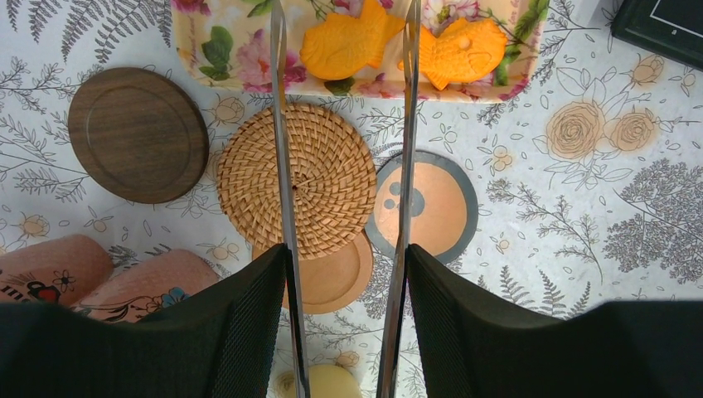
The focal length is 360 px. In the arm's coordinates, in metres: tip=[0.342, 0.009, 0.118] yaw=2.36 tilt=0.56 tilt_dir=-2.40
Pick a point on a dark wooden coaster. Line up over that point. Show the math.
Dark wooden coaster: at (138, 132)
Where the gripper would land: (345, 186)
Error right in the picture ~ -0.136 m
Error up in the picture ~ 0.036 m
Picture right, in the arm's axes = (cos(yaw), sin(yaw)) = (cos(2.36), sin(2.36)) = (-0.710, 0.704)
Picture up, in the arm's axes = (-sin(yaw), cos(yaw)) = (-0.704, -0.710)
Move = error right * picture right + error up * picture up = -0.136 * (-0.710, 0.704) + 0.036 * (-0.704, -0.710) = (0.071, -0.121) m
New position = tip + move = (0.342, 0.009) + (0.071, -0.121) = (0.413, -0.112) m
Length of the move = sqrt(0.071**2 + (-0.121)**2) = 0.140 m
Already lined up (within 0.02 m)? 0.140 >= 0.02, so no
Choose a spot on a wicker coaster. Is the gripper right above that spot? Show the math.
Wicker coaster: at (332, 172)
Where the gripper would land: (345, 186)
Error right in the picture ~ -0.008 m
Error up in the picture ~ 0.010 m
Picture right, in the arm's axes = (cos(yaw), sin(yaw)) = (cos(2.36), sin(2.36)) = (-0.710, 0.704)
Picture up, in the arm's axes = (-sin(yaw), cos(yaw)) = (-0.704, -0.710)
Move = error right * picture right + error up * picture up = -0.008 * (-0.710, 0.704) + 0.010 * (-0.704, -0.710) = (-0.001, -0.013) m
New position = tip + move = (0.342, 0.009) + (-0.001, -0.013) = (0.341, -0.004) m
Length of the move = sqrt((-0.001)**2 + (-0.013)**2) = 0.013 m
Lined up (within 0.02 m)? 0.013 < 0.02, so yes
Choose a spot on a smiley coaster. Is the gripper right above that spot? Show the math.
Smiley coaster: at (445, 203)
Where the gripper would land: (345, 186)
Error right in the picture ~ 0.072 m
Error up in the picture ~ -0.016 m
Picture right, in the arm's axes = (cos(yaw), sin(yaw)) = (cos(2.36), sin(2.36)) = (-0.710, 0.704)
Picture up, in the arm's axes = (-sin(yaw), cos(yaw)) = (-0.704, -0.710)
Move = error right * picture right + error up * picture up = 0.072 * (-0.710, 0.704) + (-0.016) * (-0.704, -0.710) = (-0.040, 0.062) m
New position = tip + move = (0.342, 0.009) + (-0.040, 0.062) = (0.302, 0.071) m
Length of the move = sqrt((-0.040)**2 + 0.062**2) = 0.074 m
Lined up (within 0.02 m)? 0.074 >= 0.02, so no
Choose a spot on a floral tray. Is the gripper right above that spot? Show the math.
Floral tray: at (220, 26)
Where the gripper would land: (345, 186)
Error right in the picture ~ -0.075 m
Error up in the picture ~ 0.099 m
Picture right, in the arm's axes = (cos(yaw), sin(yaw)) = (cos(2.36), sin(2.36)) = (-0.710, 0.704)
Picture up, in the arm's axes = (-sin(yaw), cos(yaw)) = (-0.704, -0.710)
Move = error right * picture right + error up * picture up = -0.075 * (-0.710, 0.704) + 0.099 * (-0.704, -0.710) = (-0.016, -0.123) m
New position = tip + move = (0.342, 0.009) + (-0.016, -0.123) = (0.326, -0.114) m
Length of the move = sqrt((-0.016)**2 + (-0.123)**2) = 0.124 m
Lined up (within 0.02 m)? 0.124 >= 0.02, so no
